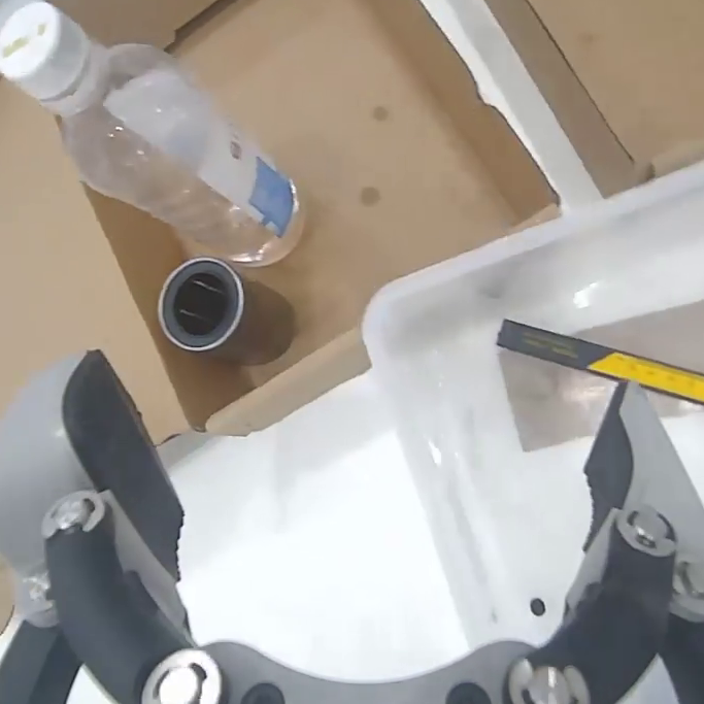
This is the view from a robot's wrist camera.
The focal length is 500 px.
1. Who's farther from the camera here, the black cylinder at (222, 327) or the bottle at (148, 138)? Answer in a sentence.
Of the black cylinder at (222, 327) and the bottle at (148, 138), the more distant from the viewpoint is the black cylinder.
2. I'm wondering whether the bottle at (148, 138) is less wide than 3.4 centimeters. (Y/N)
N
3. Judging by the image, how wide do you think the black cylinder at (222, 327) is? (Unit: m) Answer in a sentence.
The span of the black cylinder at (222, 327) from edge to edge is 0.044 meters.
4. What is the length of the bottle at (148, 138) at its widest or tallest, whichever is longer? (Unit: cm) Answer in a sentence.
A ruler laid along the bottle at (148, 138) would read about 17.2 centimeters.
